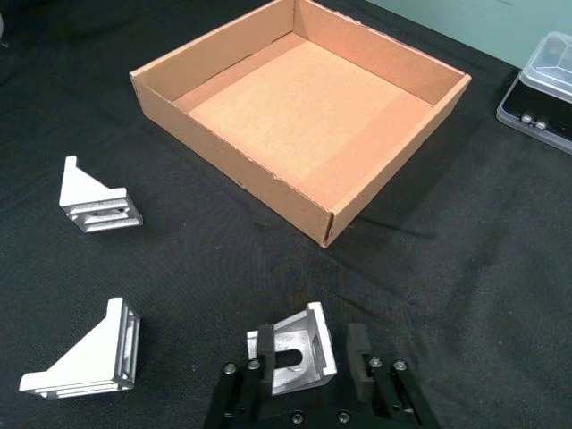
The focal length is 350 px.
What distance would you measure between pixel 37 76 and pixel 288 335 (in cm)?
33.3

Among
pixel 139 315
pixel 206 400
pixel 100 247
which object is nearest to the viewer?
pixel 206 400

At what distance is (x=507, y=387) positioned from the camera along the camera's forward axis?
0.199m

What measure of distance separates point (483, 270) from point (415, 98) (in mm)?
181

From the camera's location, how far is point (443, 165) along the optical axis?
29.5 centimetres

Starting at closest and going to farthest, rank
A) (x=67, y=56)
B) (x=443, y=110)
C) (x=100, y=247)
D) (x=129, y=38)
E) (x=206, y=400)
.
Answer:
(x=206, y=400) < (x=100, y=247) < (x=443, y=110) < (x=67, y=56) < (x=129, y=38)

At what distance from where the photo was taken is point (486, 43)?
0.633m

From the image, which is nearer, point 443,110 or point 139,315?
point 139,315

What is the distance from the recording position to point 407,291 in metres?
0.228

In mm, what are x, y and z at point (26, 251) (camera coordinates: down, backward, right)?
(24, -227, -169)

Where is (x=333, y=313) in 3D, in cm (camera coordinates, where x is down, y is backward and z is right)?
(6.1, -21.7, 3.0)

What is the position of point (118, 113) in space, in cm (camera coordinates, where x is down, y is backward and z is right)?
(-8.9, -30.4, -14.5)

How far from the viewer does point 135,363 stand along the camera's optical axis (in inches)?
7.47

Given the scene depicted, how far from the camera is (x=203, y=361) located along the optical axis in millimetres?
197

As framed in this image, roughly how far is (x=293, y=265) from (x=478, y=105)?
0.258 meters

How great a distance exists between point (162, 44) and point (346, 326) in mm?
335

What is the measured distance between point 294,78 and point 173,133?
0.134m

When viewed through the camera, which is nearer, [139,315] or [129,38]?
[139,315]

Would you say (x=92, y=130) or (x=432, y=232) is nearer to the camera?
(x=432, y=232)

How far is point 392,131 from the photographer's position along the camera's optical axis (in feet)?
1.021

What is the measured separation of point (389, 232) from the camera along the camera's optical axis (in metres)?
0.253

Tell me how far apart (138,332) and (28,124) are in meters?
0.213

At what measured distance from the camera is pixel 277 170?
0.277 metres
